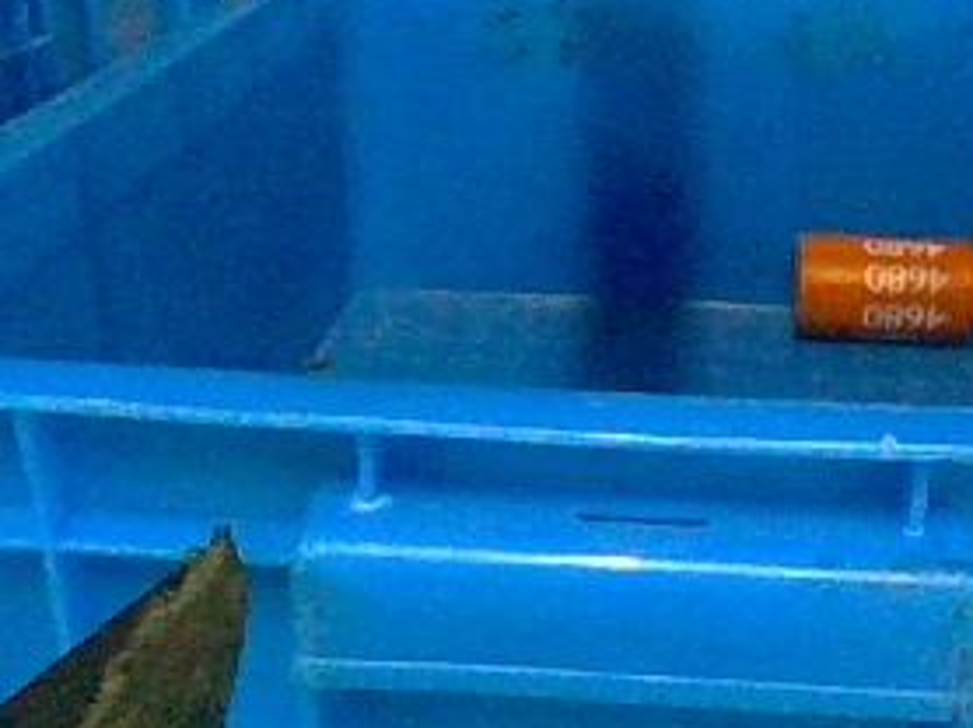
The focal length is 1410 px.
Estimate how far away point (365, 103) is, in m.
0.609
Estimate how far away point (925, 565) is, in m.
0.205
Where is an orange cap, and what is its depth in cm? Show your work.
Location: (862, 288)
Endpoints: (890, 239), (890, 341)
Size in the image = 341 - 239 = 102 px
Actual size ≈ 4.3 cm
Distance = focal length × actual size / size in the image = 1410 × 4.3 / 102 = 59.4 cm
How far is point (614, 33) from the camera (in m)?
0.598
